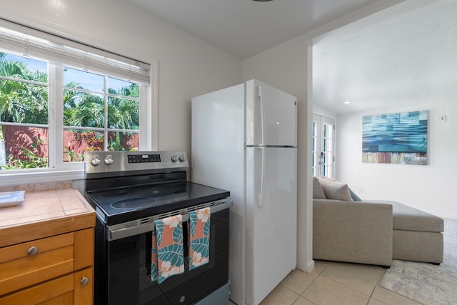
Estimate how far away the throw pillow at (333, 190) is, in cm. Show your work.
Edges: (317, 177), (353, 200)
Real span ≈ 47.6 cm
Span in the image = √((353 - 317)² + (200 - 177)²) = 43 px
Focal length ≈ 210 px
Depth = focal length · real span / span in the image = 210 · 47.6 / 43 = 232.5 cm
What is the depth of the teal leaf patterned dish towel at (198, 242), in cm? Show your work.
Edges: (199, 209), (198, 267)
Real span ≈ 34.5 cm
Span in the image = √((199 - 198)² + (267 - 209)²) = 58 px
Depth = focal length · real span / span in the image = 210 · 34.5 / 58 = 124.9 cm
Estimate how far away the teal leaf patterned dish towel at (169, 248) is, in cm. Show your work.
Edges: (167, 217), (167, 278)
Real span ≈ 31.9 cm
Span in the image = 278 - 217 = 61 px
Depth = focal length · real span / span in the image = 210 · 31.9 / 61 = 109.8 cm
